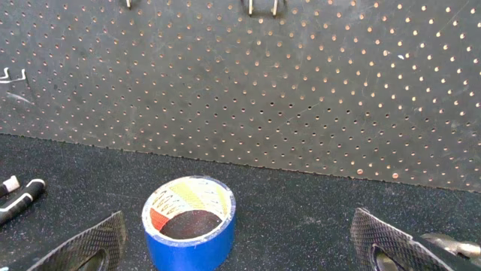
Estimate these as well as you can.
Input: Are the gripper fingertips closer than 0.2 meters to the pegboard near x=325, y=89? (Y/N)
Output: N
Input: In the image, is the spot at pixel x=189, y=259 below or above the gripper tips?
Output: below
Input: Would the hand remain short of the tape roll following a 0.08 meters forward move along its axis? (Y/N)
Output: Y
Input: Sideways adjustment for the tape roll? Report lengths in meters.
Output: 0.063 meters left
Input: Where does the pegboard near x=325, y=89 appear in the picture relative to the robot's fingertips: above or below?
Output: above
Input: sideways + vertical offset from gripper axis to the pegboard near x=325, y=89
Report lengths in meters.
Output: 0.106 meters right and 0.021 meters down
